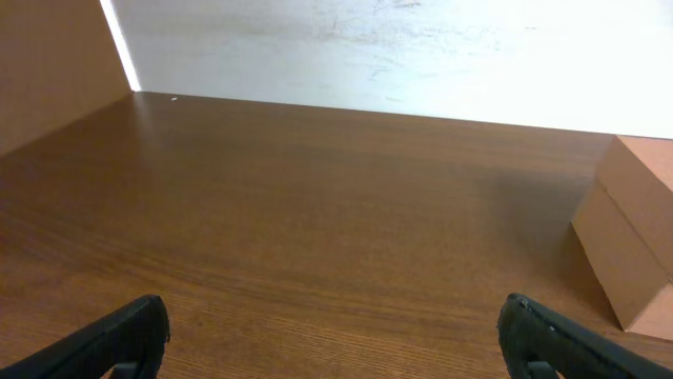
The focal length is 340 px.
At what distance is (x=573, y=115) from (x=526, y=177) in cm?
20.5

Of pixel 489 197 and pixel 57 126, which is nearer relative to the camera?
pixel 489 197

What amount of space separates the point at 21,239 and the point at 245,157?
0.816ft

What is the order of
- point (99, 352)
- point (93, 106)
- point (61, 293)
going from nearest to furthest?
point (99, 352) < point (61, 293) < point (93, 106)

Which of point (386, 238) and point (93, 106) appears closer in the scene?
point (386, 238)

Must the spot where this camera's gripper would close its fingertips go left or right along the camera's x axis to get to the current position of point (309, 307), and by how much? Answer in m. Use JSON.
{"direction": "left", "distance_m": 0.022}

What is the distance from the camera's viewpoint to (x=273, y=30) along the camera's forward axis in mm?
570

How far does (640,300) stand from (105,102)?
79.7 centimetres

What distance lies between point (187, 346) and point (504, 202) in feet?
1.12

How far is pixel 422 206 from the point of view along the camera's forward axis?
378 millimetres

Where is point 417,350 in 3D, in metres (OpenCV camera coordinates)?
(0.057, 0.114, 0.244)

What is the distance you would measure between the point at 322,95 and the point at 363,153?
0.20m

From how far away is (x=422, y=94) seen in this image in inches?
22.66

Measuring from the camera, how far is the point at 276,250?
32.5 centimetres

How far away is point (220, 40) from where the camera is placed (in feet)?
1.97

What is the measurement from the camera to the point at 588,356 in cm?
6.4

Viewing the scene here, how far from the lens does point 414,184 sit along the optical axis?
41.4 cm

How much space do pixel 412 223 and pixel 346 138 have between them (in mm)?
207

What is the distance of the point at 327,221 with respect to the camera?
358 millimetres

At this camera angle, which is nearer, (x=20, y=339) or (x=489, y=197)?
(x=20, y=339)

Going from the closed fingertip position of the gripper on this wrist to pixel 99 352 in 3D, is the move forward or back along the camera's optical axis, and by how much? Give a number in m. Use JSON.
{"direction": "back", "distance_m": 0.027}

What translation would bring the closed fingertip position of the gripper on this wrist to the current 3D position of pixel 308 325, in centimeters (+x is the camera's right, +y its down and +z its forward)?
(-2.1, 6.9, 16.3)

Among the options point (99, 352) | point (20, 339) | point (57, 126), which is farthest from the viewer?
point (57, 126)

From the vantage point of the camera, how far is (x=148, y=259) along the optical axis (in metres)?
0.32

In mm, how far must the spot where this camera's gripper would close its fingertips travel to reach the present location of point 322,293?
195

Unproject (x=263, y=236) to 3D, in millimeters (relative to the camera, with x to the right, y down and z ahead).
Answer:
(-74, 46, 340)

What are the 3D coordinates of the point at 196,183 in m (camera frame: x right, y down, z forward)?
(-0.173, -0.008, 0.416)
